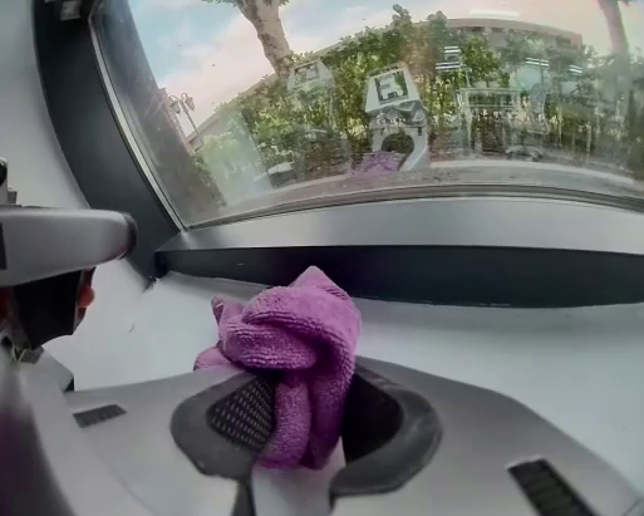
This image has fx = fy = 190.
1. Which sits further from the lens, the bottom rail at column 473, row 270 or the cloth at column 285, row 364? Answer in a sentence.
Of the pair the cloth at column 285, row 364 and the bottom rail at column 473, row 270, the one farther out is the bottom rail.
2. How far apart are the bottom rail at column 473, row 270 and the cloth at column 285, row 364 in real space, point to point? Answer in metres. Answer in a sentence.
Measured point to point, the bottom rail at column 473, row 270 and the cloth at column 285, row 364 are 0.117 metres apart.
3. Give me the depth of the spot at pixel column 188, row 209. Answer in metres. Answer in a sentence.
The camera sees the spot at pixel column 188, row 209 at a depth of 0.333 metres.
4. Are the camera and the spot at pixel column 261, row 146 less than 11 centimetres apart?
no
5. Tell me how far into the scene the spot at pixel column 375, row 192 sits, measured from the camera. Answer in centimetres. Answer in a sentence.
In camera coordinates, the spot at pixel column 375, row 192 has a depth of 17.6 centimetres.
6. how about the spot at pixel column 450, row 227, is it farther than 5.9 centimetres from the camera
yes
